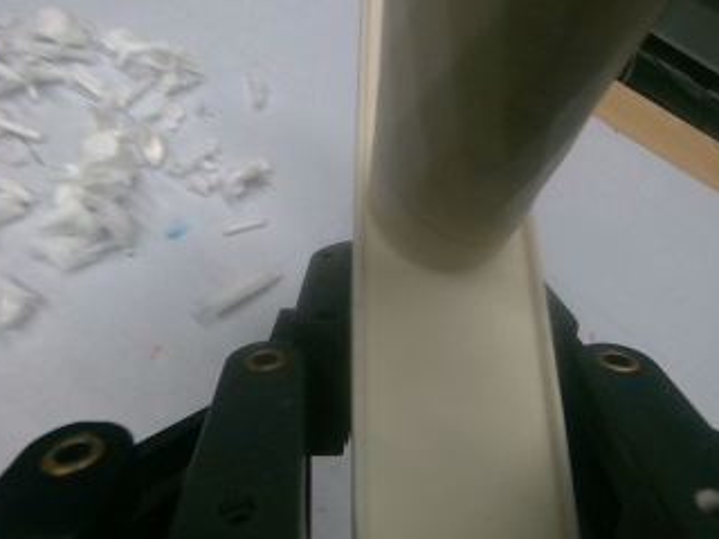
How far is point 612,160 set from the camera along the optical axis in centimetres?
31.3

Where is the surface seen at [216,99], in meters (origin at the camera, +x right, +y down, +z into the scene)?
(-0.083, -0.099, 0.285)

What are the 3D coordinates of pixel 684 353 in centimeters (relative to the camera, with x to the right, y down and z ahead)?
(16.3, 4.2, 23.8)

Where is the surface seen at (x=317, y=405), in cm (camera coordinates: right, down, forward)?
(-0.7, 2.1, 7.7)

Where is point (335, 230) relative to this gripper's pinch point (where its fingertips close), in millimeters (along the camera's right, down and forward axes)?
(-24, -28, 135)

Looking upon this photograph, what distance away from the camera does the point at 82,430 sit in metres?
0.06

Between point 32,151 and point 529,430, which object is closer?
point 529,430

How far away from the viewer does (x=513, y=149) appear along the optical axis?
0.07 meters

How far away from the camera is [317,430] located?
7.6cm

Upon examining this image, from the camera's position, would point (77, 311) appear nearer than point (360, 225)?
No

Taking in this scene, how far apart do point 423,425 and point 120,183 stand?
0.688 feet

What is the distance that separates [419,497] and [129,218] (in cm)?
21.1

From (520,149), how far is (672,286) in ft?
0.81

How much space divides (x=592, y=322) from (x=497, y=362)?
0.19 meters

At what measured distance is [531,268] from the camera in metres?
0.09

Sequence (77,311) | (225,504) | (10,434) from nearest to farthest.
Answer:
1. (225,504)
2. (10,434)
3. (77,311)

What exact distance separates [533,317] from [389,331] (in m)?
0.02

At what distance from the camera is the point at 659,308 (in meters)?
0.25

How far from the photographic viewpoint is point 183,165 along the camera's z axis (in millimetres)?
253

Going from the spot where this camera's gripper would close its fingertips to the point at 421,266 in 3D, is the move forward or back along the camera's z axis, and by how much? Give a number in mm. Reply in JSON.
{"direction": "back", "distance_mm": 25}

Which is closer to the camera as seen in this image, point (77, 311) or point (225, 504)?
point (225, 504)

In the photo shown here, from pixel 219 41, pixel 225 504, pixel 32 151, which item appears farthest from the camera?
pixel 219 41

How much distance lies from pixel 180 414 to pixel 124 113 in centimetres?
17.2

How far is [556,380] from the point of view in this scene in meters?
0.07

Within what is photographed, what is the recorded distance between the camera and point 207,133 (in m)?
0.27

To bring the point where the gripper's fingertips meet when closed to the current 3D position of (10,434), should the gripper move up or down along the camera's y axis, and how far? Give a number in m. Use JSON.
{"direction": "down", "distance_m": 0.050}

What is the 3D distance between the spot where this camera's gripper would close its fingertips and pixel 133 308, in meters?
0.14
